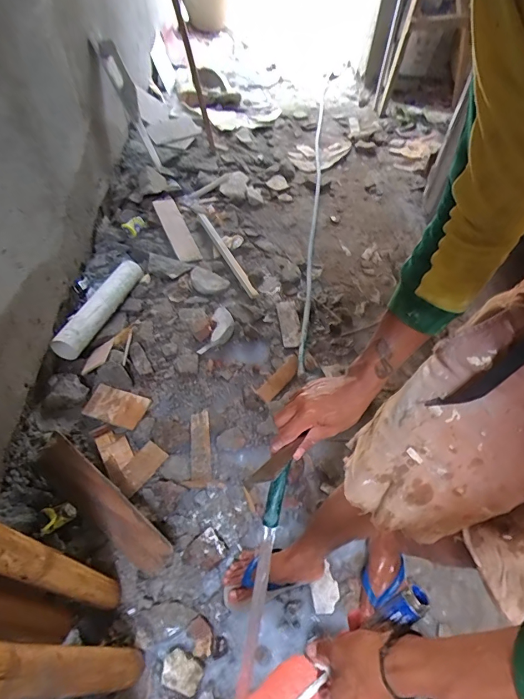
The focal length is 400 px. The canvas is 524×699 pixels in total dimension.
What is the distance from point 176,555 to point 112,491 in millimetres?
225

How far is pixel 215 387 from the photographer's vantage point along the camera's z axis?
51.16 inches

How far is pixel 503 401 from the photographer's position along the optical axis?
1.449 ft

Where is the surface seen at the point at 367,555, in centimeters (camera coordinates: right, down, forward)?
(25.6, 50.1, 97.8)

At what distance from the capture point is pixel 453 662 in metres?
0.31

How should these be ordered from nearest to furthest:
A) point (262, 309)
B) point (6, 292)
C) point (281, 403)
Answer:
1. point (6, 292)
2. point (281, 403)
3. point (262, 309)

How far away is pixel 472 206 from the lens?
37.2 centimetres

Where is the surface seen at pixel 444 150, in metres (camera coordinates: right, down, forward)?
(0.829, -0.902, 1.820)

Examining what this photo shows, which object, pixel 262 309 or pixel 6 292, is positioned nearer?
pixel 6 292

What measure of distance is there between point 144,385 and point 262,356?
0.41m

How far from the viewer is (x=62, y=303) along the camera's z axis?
141.6 cm

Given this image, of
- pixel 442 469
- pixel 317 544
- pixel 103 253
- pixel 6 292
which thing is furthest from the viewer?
pixel 103 253

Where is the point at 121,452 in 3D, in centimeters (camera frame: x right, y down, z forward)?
(-40.0, 29.3, 114.1)

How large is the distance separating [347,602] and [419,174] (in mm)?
2092

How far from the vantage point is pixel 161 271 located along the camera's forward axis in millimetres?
1637

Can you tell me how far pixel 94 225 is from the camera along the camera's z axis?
1718mm

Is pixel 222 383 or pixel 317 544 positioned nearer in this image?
pixel 317 544

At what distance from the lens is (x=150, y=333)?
1.44 meters

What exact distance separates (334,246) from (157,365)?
3.122 ft

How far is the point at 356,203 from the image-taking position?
2043mm

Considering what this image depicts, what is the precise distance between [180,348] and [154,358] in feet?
0.30

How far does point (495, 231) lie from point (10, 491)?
3.925 feet

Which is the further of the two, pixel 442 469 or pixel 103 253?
pixel 103 253
